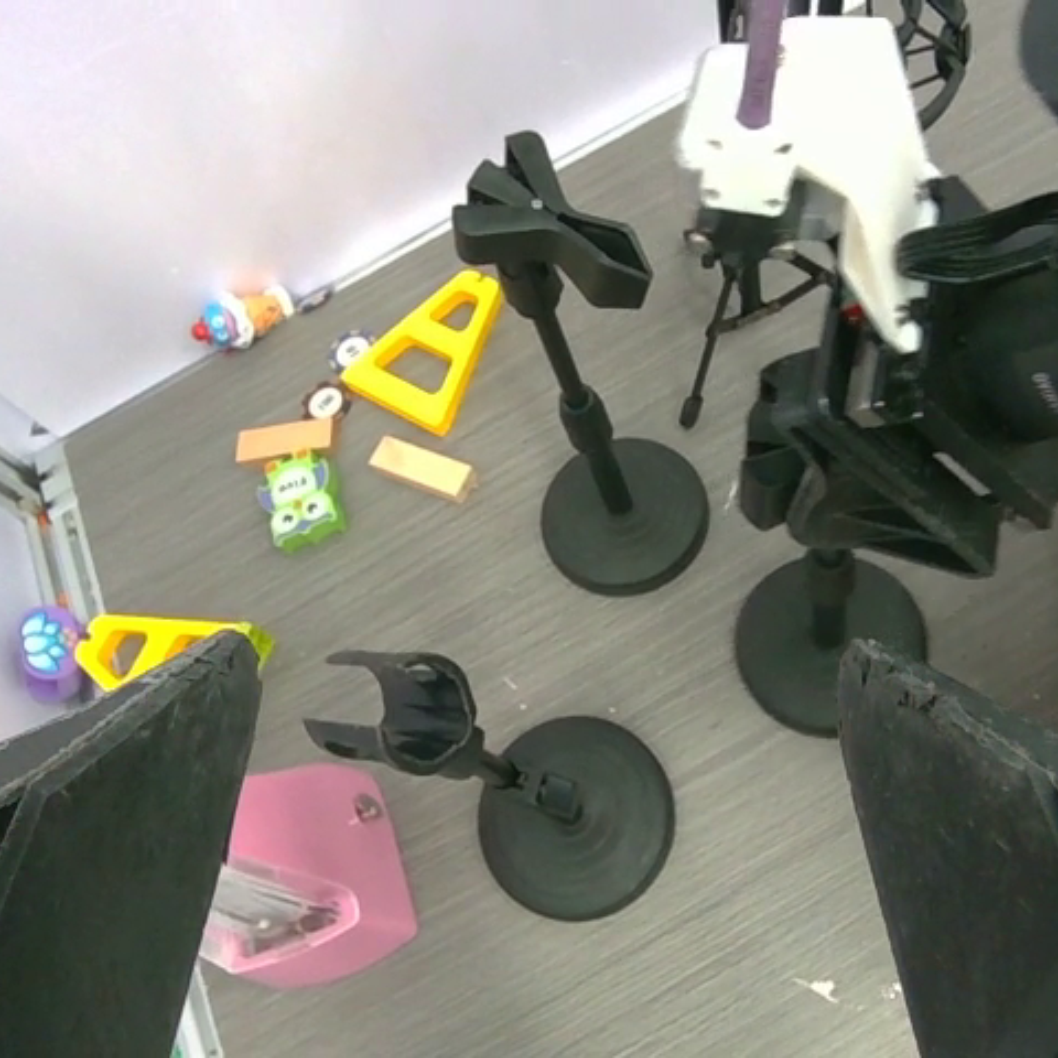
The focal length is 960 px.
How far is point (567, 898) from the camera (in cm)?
52.5
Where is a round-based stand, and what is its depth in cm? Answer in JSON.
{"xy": [574, 869], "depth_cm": 52.9}
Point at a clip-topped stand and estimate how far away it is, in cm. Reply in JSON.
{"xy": [627, 497], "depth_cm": 59.8}
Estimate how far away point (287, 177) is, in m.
0.700
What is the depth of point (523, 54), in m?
0.706
